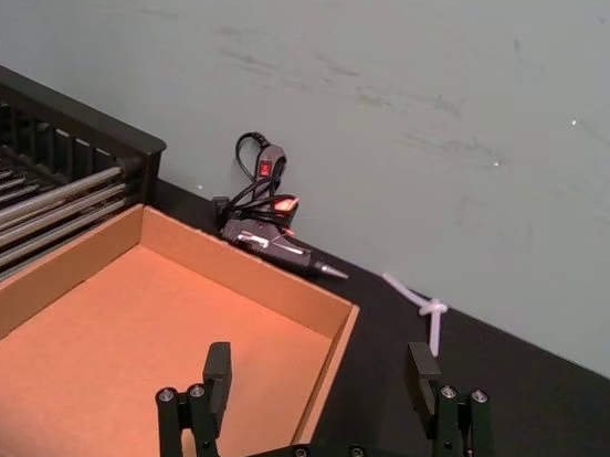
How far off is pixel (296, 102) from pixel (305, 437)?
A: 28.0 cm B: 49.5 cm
A
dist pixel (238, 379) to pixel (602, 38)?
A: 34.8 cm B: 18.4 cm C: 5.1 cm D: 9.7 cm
A
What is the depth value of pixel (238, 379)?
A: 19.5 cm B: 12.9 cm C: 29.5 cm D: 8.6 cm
C
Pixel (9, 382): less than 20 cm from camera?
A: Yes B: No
B
